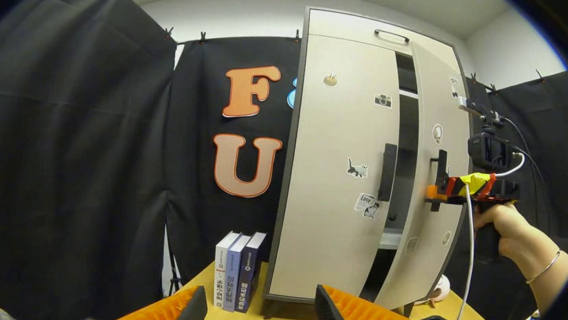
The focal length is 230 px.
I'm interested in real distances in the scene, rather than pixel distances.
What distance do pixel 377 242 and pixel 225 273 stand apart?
44.6cm

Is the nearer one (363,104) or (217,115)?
(363,104)

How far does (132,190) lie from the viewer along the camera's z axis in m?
0.832

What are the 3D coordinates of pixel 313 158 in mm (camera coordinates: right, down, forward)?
(71, -3, 525)

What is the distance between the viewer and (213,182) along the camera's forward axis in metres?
1.106

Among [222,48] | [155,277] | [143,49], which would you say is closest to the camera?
[143,49]

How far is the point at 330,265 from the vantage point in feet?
1.686

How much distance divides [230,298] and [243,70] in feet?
3.929

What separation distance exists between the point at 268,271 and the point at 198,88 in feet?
3.636

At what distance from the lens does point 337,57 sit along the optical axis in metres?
0.540

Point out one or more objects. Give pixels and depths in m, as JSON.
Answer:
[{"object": "tall beige double-door shoe cabinet", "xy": [346, 156], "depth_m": 0.523}]

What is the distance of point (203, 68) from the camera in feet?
3.731

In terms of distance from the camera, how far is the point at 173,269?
107.7 cm

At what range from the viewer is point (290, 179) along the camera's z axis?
525 mm

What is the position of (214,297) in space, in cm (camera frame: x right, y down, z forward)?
(-21.7, 50.1, 55.8)

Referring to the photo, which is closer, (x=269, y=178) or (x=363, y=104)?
(x=363, y=104)

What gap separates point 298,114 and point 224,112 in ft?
2.262

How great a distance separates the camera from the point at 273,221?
42.08 inches
